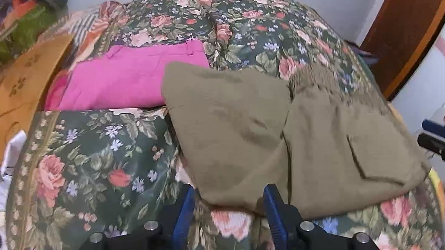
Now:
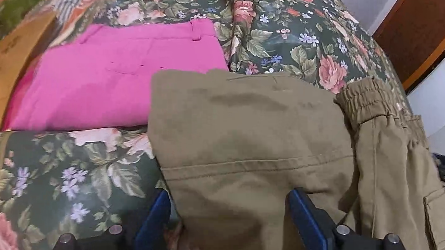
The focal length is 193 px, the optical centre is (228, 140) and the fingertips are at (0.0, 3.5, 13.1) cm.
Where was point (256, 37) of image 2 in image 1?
[232, 49]
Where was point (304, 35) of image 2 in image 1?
[268, 44]
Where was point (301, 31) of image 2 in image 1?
[265, 42]
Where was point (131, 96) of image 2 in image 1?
[148, 88]
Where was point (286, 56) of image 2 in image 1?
[252, 60]
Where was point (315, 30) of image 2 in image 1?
[277, 39]
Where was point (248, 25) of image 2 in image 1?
[226, 41]
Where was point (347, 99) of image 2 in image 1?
[291, 81]
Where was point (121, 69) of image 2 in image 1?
[140, 74]
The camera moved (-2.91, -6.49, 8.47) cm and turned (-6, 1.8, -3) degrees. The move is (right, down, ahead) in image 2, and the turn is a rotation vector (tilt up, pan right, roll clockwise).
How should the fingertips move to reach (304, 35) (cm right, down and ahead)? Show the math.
Same point in image 1: (268, 44)
Lens distortion: too large to triangulate
Estimated depth ~ 21.9 cm
Right of the camera ~ 10.3 cm
Down from the camera ~ -14.3 cm
From the fingertips = (right, down, depth) - fingertips = (10.3, -14.3, 21.9) - (0.0, 3.5, 13.1) = (10.3, -17.8, 8.8) cm
Between the fingers? no
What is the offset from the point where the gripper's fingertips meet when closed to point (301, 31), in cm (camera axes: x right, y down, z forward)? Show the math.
Same point in image 1: (265, 42)
Lens distortion: too large to triangulate
Estimated depth ~ 22.0 cm
Right of the camera ~ 9.9 cm
Down from the camera ~ -15.0 cm
From the fingertips = (right, down, depth) - fingertips = (9.9, -15.0, 22.0) - (0.0, 3.5, 13.1) = (9.9, -18.5, 8.9) cm
Between the fingers? no
